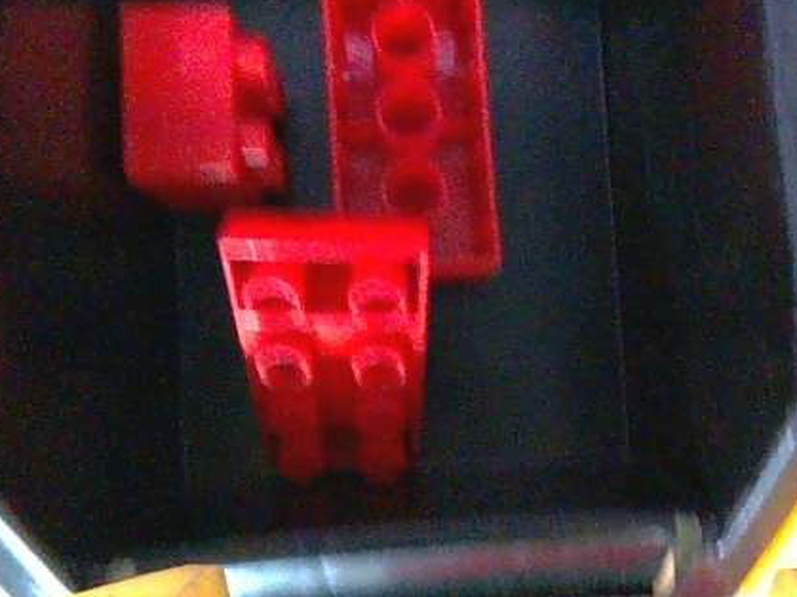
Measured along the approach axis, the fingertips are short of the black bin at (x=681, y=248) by 5.6cm.
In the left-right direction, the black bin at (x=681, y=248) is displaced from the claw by 3.2cm to the right.
